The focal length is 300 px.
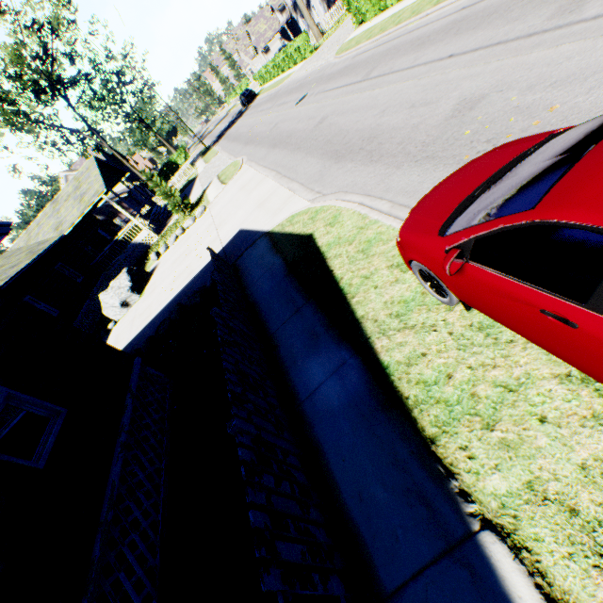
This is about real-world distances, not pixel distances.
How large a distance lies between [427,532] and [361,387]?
1580 mm

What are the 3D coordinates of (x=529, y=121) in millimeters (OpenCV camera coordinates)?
(3724, -2941, 4914)

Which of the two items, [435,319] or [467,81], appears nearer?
[435,319]

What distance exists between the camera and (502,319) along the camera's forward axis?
272 cm

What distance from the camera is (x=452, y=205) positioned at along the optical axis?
3.21m

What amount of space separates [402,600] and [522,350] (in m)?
2.42

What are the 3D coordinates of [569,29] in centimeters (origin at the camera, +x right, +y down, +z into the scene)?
(505, -512, 568)

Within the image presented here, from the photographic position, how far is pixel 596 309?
1824 millimetres

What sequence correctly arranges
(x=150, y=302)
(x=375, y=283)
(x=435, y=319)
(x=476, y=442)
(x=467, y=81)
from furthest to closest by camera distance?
(x=150, y=302) → (x=467, y=81) → (x=375, y=283) → (x=435, y=319) → (x=476, y=442)

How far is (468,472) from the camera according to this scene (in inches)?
105

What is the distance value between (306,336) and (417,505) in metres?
2.87

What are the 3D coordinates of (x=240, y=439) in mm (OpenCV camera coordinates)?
(-604, 1372, 2996)

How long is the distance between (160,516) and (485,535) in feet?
15.5

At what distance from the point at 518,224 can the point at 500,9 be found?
33.6ft

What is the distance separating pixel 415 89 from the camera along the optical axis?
8617 millimetres

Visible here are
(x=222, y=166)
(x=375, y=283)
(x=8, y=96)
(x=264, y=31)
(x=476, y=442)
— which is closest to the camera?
(x=476, y=442)

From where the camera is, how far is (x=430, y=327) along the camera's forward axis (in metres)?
3.74

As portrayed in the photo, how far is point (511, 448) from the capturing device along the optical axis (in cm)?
257

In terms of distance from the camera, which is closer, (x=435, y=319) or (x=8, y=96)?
(x=435, y=319)

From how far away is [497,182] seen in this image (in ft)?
9.87

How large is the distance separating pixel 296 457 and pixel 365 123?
9728 mm

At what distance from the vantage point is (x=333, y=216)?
23.2 ft

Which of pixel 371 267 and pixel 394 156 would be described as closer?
pixel 371 267
